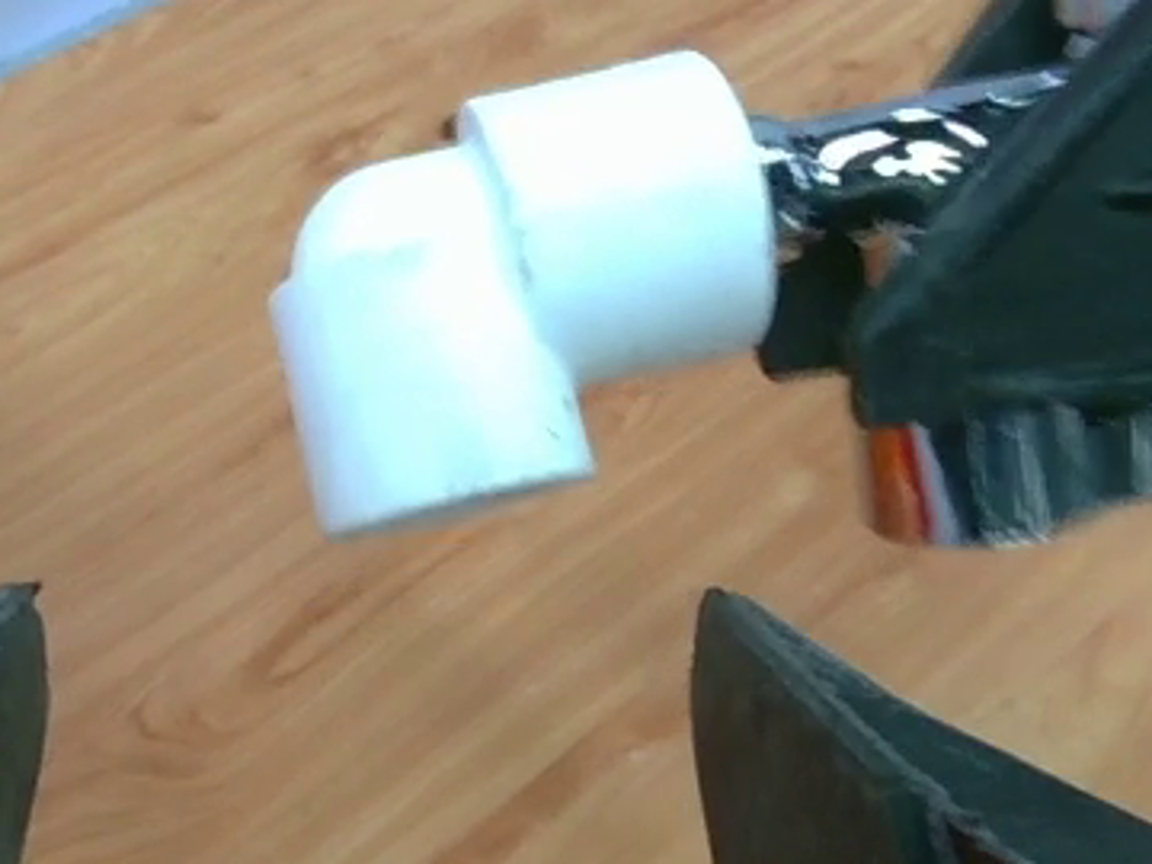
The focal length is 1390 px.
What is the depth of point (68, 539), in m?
0.506
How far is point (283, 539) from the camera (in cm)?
50.3
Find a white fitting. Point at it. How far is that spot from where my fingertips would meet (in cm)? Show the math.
Where the fingertips would meet: at (367, 617), depth ≈ 14.9 cm
White fitting: at (529, 264), depth ≈ 15.2 cm
Forward = object depth − fingertip depth = 15.2 − 14.9 = 0.3 cm
Right of the fingertips ≈ 1.8 cm
Down from the fingertips ≈ -3.8 cm
Straight-line distance = √(forward² + right² + down²) = √(0.3² + 1.8² + (-3.8)²) = 4.2 cm
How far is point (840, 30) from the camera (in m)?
0.675
